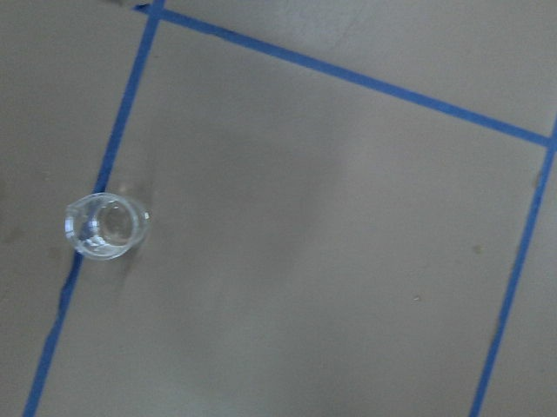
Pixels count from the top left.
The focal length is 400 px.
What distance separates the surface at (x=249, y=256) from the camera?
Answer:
369 millimeters, roughly.
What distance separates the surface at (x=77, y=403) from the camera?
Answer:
352 millimeters, roughly.
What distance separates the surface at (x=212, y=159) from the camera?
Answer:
363 millimeters, roughly.
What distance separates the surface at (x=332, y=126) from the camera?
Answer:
376 millimeters, roughly.
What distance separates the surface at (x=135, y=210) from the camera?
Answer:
355 millimeters, roughly.
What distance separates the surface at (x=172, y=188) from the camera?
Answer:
359 millimeters, roughly.
